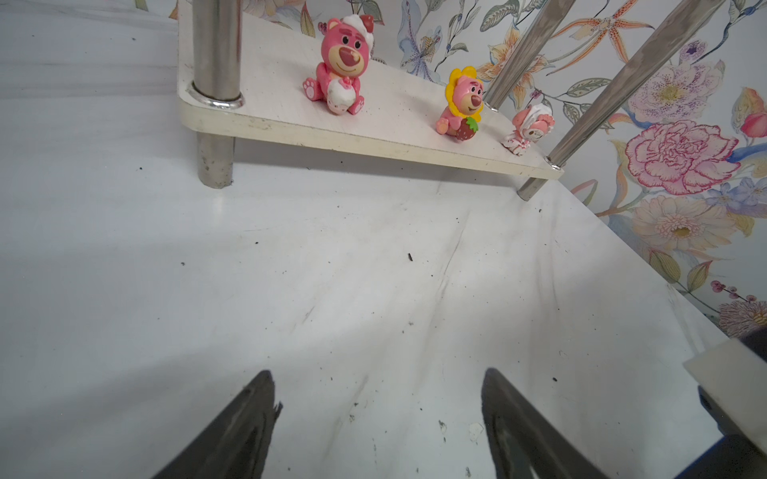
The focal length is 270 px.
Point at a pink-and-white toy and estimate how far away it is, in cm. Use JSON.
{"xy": [533, 120], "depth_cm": 33.6}
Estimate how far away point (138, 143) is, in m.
0.204
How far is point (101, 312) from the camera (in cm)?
13.2
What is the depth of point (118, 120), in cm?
21.0
